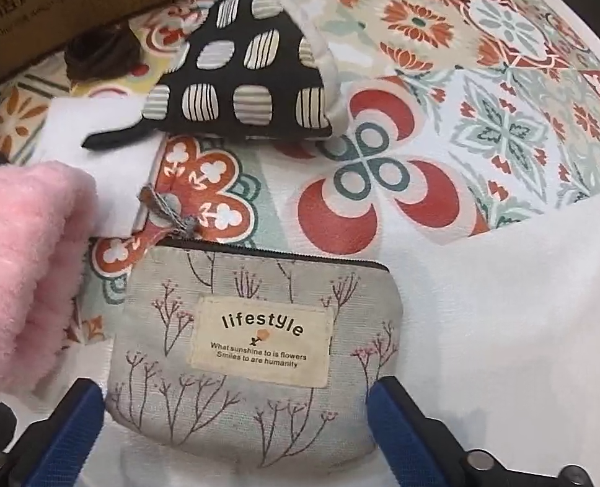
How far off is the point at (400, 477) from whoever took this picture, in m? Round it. Around 0.09 m.
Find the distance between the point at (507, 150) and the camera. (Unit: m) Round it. Around 0.18 m.
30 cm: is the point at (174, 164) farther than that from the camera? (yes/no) No.
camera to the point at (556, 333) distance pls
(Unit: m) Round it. Around 0.15 m.
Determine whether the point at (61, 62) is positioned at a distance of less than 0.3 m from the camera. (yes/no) Yes.
